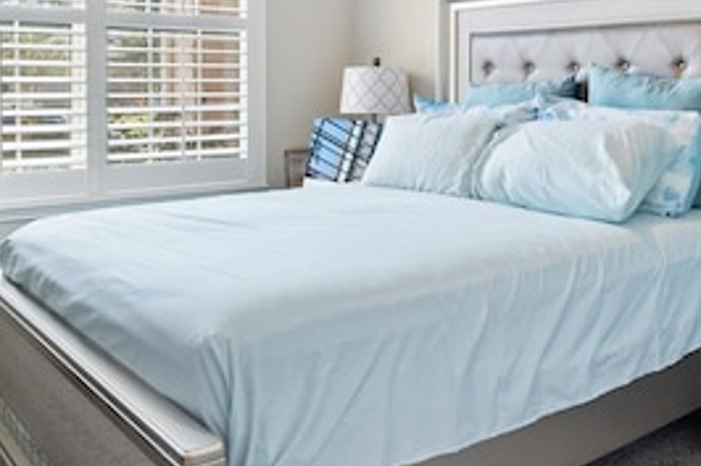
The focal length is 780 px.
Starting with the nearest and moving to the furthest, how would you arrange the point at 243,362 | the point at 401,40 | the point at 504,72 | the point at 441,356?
the point at 243,362 < the point at 441,356 < the point at 504,72 < the point at 401,40

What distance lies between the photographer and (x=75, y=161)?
3.68 meters

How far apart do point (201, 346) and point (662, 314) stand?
135cm

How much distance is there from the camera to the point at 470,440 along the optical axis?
1738mm

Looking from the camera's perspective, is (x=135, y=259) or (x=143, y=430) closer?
(x=143, y=430)

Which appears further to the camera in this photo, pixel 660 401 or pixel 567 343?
pixel 660 401

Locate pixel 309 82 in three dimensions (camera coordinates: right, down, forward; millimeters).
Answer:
(-231, -863, 4370)

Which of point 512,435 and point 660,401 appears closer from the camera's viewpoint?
point 512,435

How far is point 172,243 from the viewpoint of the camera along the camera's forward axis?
2045 millimetres

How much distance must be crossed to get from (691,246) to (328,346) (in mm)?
1287

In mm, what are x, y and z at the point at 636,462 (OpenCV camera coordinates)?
(862, 673, 2454)

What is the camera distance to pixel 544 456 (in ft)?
6.65

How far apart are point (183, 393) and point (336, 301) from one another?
1.07ft

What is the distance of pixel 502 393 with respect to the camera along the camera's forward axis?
5.89 feet

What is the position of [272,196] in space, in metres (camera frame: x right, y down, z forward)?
(-0.27, -0.14, 2.79)

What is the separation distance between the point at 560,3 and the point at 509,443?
1959 millimetres

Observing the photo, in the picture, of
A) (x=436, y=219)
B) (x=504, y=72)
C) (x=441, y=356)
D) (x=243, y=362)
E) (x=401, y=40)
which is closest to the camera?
(x=243, y=362)

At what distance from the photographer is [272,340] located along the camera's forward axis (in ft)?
4.78

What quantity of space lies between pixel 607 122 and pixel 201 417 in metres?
1.60

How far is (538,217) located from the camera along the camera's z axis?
2323 mm

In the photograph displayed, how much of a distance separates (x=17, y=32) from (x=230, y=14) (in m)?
1.08

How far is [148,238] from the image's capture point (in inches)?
83.2

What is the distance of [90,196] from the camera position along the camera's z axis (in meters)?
3.74
